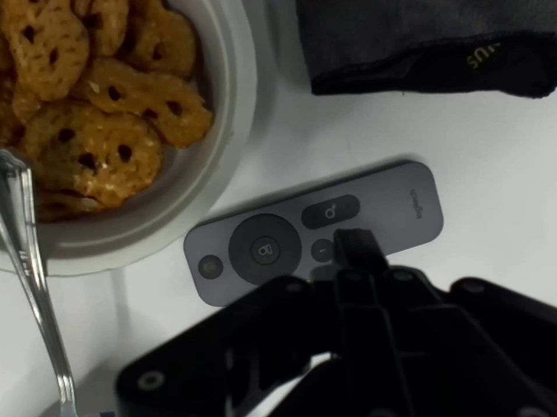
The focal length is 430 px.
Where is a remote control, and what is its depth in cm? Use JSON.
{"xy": [268, 242], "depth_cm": 22.9}
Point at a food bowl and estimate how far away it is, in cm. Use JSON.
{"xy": [96, 244], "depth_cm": 17.7}
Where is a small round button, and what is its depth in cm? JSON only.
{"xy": [209, 264], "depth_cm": 22.8}
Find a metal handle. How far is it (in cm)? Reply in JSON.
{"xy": [6, 177], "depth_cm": 15.6}
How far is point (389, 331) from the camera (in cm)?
9.5
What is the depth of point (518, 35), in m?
0.212
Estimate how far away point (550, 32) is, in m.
0.200
